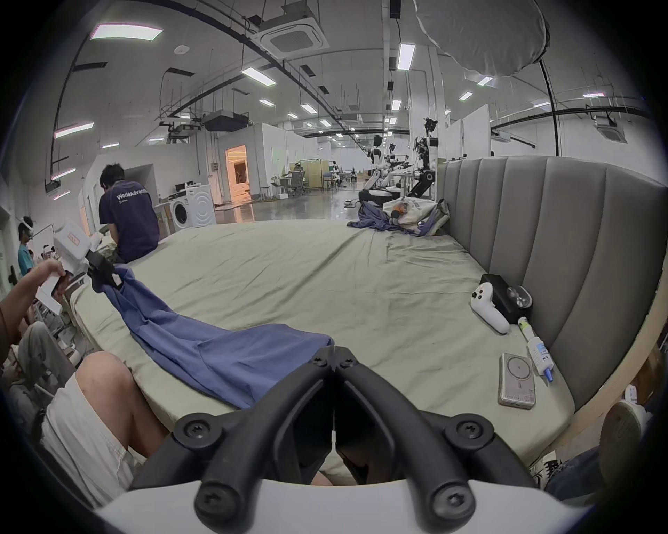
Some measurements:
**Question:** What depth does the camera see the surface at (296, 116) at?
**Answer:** 241.8 inches

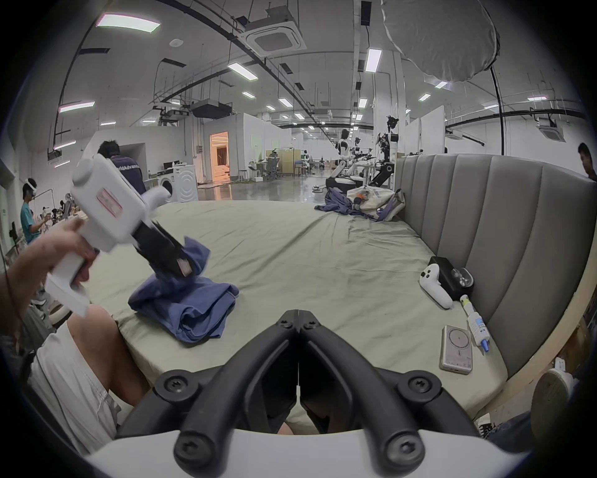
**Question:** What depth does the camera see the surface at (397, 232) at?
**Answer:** 26.4 inches

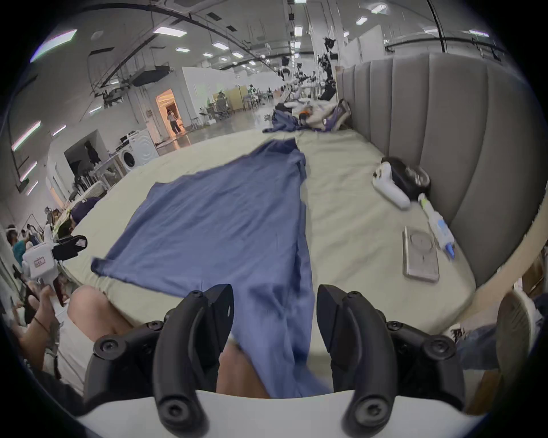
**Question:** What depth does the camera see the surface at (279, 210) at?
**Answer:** 12.5 inches

